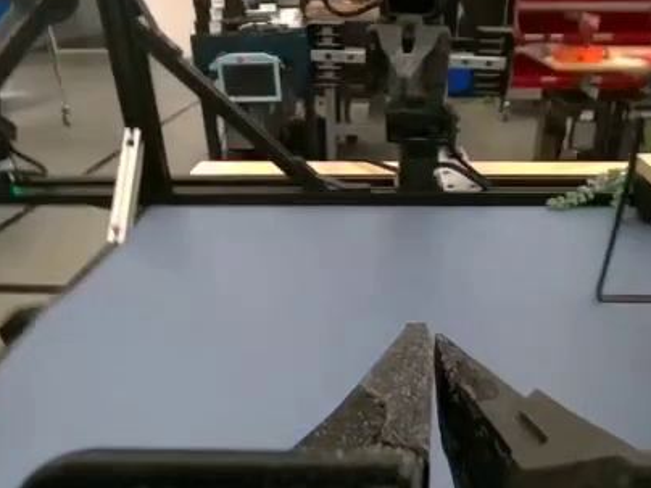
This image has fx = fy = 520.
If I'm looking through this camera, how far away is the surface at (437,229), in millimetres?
634 mm
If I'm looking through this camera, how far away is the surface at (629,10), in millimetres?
3528 mm
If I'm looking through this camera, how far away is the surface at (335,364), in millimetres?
422 mm
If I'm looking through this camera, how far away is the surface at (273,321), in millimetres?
479 mm
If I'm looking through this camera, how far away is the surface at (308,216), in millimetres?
686 mm
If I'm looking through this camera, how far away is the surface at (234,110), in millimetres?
675 mm
